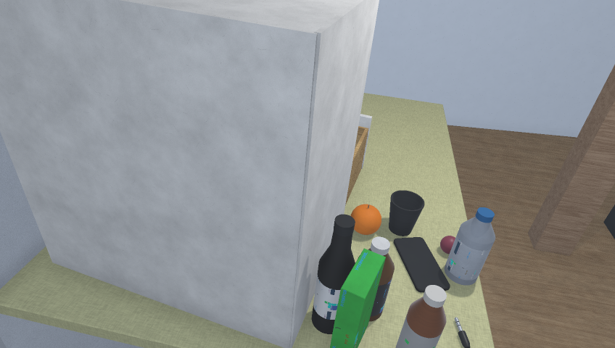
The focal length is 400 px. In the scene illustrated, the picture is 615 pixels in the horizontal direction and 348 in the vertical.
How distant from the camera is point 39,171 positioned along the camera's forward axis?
24.89 inches

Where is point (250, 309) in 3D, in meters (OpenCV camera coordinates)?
(-0.091, 0.216, 0.638)

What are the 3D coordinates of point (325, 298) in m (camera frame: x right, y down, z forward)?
(0.029, 0.199, 0.643)

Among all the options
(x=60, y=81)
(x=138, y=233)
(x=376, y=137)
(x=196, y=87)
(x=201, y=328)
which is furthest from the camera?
(x=376, y=137)

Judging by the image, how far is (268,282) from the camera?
587 mm

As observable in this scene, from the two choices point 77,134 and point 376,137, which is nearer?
point 77,134

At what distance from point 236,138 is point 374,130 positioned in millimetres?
927

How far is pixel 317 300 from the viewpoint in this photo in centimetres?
66.3

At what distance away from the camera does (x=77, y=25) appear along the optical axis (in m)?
0.46

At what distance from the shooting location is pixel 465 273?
787 millimetres

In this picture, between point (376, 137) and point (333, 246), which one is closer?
point (333, 246)

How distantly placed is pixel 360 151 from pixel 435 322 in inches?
19.58

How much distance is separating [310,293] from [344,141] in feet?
0.91

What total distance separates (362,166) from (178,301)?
24.10 inches

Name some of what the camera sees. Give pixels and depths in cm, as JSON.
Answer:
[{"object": "bottle", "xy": [424, 320], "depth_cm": 57.8}, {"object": "cup", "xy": [403, 217], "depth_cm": 87.1}, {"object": "ball", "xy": [447, 243], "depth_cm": 85.5}, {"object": "box", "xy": [357, 300], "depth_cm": 55.4}]

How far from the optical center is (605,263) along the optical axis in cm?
198.7

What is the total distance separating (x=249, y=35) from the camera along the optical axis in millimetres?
398

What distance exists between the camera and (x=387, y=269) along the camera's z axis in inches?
25.86
